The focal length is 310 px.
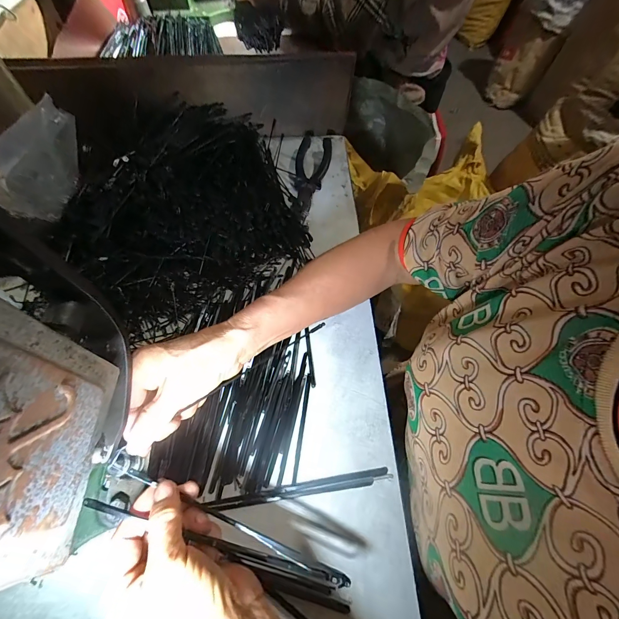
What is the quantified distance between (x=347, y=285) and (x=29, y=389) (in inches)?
9.92

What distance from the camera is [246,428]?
303mm

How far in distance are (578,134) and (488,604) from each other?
3.316 feet

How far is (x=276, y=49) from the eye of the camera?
2.200ft

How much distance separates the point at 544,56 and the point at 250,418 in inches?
85.57

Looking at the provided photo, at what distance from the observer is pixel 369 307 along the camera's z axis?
0.368 meters

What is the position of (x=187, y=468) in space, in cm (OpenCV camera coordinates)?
(-11.3, 14.5, 28.8)

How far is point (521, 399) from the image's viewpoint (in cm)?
19.9

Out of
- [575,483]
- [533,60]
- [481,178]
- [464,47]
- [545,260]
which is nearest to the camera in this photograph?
[575,483]

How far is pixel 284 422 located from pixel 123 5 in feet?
3.233

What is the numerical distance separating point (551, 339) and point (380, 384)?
170 mm

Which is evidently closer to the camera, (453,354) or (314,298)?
(453,354)

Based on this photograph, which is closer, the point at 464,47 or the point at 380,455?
the point at 380,455

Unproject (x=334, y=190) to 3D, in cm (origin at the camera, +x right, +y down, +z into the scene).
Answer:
(3.6, -18.2, 46.1)

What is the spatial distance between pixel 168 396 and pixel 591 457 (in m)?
0.251

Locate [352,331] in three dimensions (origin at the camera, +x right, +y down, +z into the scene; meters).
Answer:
(0.047, 0.023, 0.359)

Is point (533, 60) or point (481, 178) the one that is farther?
point (533, 60)

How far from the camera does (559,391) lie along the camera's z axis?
0.590ft

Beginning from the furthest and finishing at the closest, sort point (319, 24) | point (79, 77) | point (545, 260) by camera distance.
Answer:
point (319, 24)
point (79, 77)
point (545, 260)

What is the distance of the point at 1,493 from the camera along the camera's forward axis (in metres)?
0.102

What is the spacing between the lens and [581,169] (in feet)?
0.663

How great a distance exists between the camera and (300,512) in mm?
280

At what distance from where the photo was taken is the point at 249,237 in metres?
0.392
